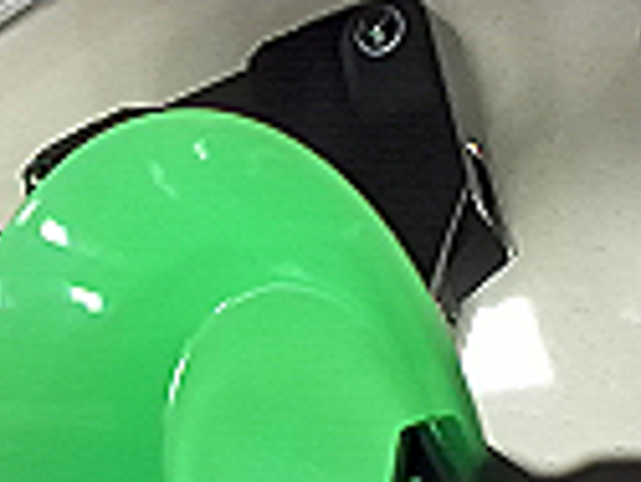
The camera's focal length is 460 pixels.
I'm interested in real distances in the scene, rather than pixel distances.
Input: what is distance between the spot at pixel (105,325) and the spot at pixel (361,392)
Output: 10.4 cm
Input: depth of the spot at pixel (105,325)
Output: 19.1 cm
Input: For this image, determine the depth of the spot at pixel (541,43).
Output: 69.8 cm
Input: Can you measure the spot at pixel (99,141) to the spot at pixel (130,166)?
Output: 1.4 cm
